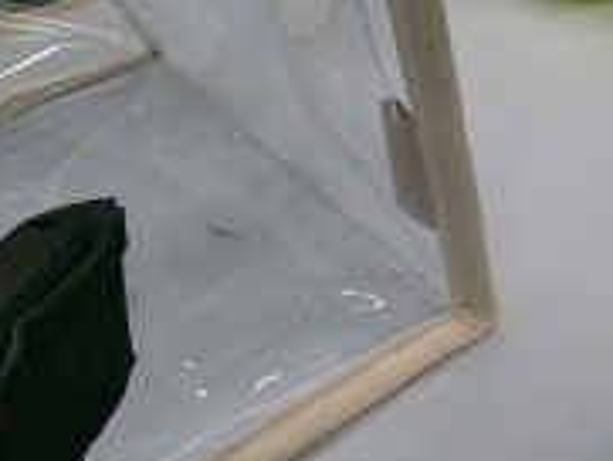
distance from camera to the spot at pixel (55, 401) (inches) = 3
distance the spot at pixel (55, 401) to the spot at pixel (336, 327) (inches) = 5
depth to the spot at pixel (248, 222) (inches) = 10
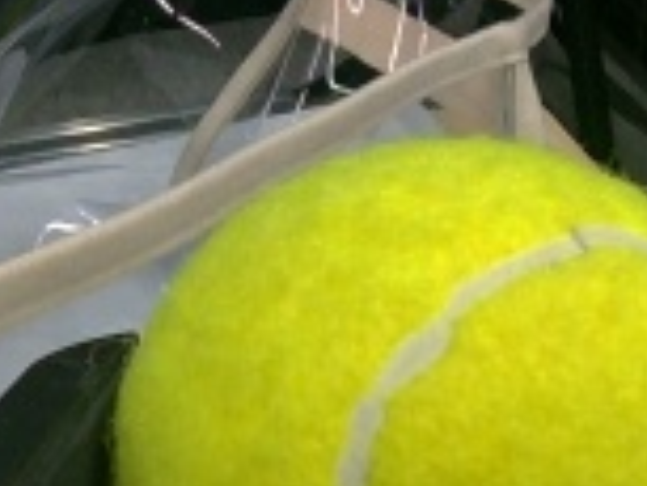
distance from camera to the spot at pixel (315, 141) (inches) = 7
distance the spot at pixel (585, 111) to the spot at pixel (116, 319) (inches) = 49
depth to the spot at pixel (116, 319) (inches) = 15
